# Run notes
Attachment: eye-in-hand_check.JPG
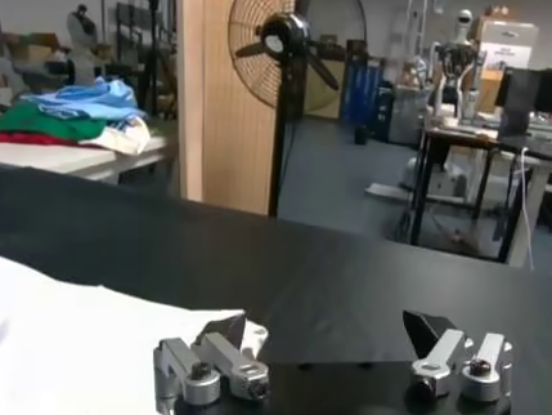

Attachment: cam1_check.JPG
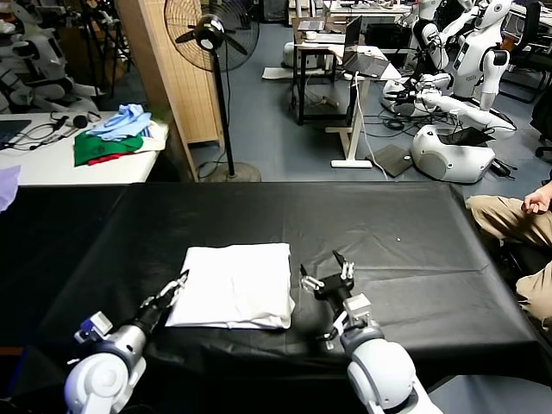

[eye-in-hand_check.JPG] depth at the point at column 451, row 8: 586.3 cm
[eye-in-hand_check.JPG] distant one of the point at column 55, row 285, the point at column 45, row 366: the point at column 55, row 285
